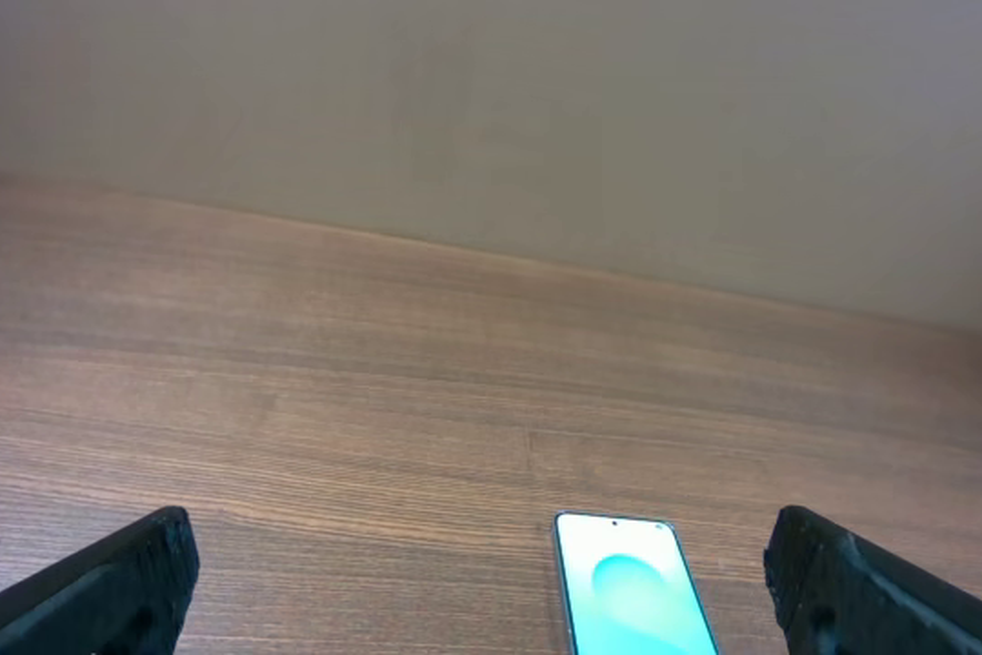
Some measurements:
Input: My fingers vs the phone: how far apart, left to right? Measure in cm.
Output: Right: 7.3 centimeters.
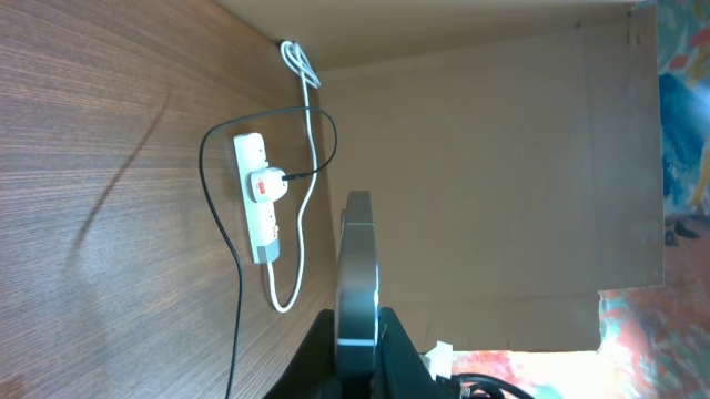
Input: My fingers vs the white adapter at pixel (264,187): how far apart, left to right? Measure in cm.
Output: Left: 13.2 centimeters.
